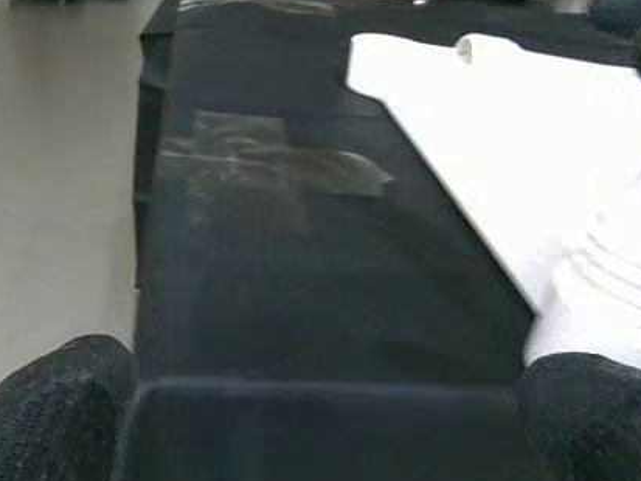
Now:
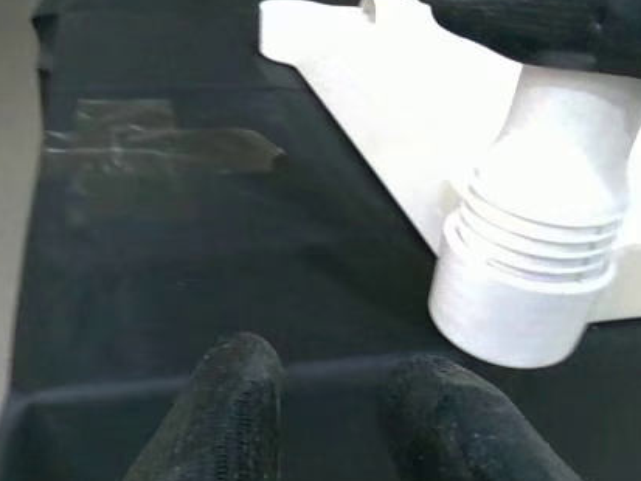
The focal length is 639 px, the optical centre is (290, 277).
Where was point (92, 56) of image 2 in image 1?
[206, 71]
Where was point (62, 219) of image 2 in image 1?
[182, 218]
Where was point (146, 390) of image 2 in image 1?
[264, 388]
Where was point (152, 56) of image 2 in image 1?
[263, 77]
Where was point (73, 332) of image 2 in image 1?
[195, 325]
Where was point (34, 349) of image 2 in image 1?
[159, 336]
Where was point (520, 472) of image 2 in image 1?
on the gripper
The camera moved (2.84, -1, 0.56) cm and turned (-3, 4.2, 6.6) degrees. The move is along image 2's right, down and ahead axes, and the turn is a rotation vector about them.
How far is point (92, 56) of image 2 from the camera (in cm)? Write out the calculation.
In image 1: (206, 71)
Lens distortion: small
Corrected for the turn = (206, 71) rotated by (3, -4.2, -6.6) degrees = (130, 44)
Disparity in x = 130 - 92 = 38 px
Pixels from centre = 130 - 290 = -160 px
Depth = (focal length × move right - pixels from centre × move ahead) / disparity = (639 × 2.84 - (-160) × 0.56) / 38 = (1814.76 - (-89.6)) / 38 = 1904.36 / 38 = 50.1 cm
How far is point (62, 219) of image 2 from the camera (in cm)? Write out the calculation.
In image 1: (182, 218)
Lens distortion: small
Corrected for the turn = (182, 218) rotated by (3, -4.2, -6.6) degrees = (124, 199)
Disparity in x = 124 - 62 = 62 px
Pixels from centre = 124 - 290 = -166 px
Depth = (focal length × move right - pixels from centre × move ahead) / disparity = (639 × 2.84 - (-166) × 0.56) / 62 = (1814.76 - (-92.96)) / 62 = 1907.72 / 62 = 30.8 cm
